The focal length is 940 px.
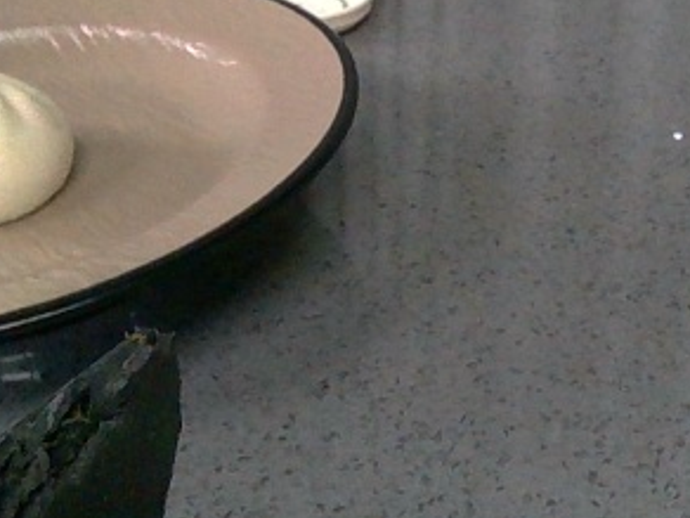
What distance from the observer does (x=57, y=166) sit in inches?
11.45

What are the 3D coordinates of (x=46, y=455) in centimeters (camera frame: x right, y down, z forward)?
(-2.4, 1.6, 8.2)

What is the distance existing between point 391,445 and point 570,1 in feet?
1.04

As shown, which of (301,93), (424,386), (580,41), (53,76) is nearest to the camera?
(424,386)

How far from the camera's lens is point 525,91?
0.40 meters

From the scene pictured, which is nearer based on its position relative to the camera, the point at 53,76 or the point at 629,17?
the point at 53,76

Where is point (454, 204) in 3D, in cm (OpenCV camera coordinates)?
(3.9, -1.9, 32.8)

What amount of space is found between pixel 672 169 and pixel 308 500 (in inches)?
7.53

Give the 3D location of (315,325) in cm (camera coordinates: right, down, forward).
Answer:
(-0.8, 1.9, 28.1)

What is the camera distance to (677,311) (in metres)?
0.28

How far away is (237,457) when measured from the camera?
0.24m

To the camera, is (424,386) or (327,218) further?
(327,218)

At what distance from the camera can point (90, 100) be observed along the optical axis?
354mm

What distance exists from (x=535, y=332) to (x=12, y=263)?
0.495 feet

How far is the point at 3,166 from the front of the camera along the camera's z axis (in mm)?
275

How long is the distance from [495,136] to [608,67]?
3.31 inches

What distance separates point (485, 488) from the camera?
229 millimetres

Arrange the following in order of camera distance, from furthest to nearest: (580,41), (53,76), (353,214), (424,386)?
(580,41)
(53,76)
(353,214)
(424,386)

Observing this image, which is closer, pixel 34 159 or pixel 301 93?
pixel 34 159

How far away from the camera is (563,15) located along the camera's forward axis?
1.512ft

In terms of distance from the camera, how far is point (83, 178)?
1.059 ft

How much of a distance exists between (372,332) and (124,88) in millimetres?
147

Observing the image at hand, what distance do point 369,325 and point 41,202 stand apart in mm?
105
